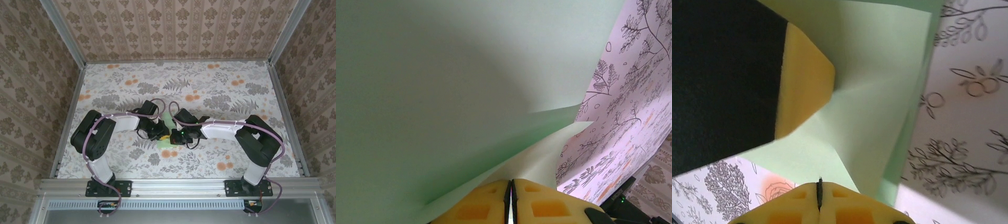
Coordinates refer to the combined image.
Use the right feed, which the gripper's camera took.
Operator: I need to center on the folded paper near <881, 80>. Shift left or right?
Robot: Right
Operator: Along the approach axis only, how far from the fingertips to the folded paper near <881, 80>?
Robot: About 2.0cm
